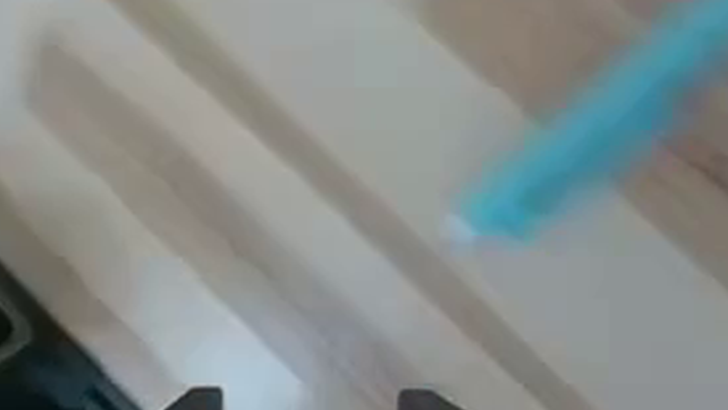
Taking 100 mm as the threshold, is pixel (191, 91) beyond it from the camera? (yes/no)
Yes.
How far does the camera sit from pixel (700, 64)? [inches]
5.8
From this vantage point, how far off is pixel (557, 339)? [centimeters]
17.5
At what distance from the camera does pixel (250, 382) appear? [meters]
0.219
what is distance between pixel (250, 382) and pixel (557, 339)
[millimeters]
82
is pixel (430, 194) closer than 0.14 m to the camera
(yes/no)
No.
